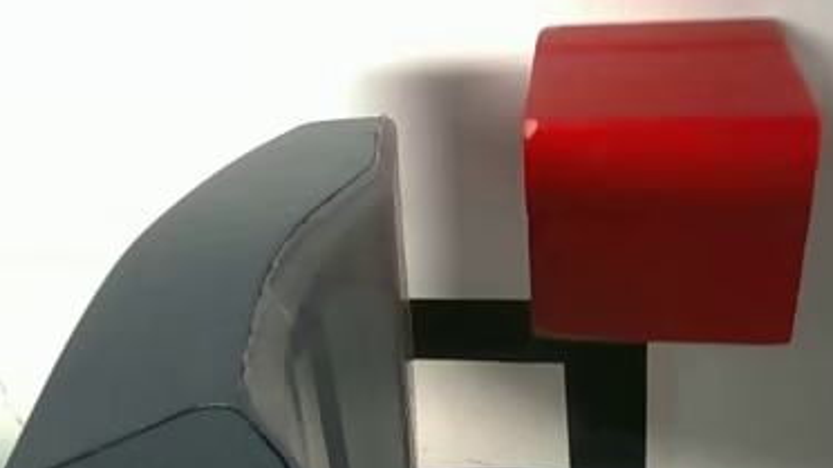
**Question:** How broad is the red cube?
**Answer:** approx. 4.0 cm

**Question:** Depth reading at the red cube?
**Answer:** approx. 12.4 cm

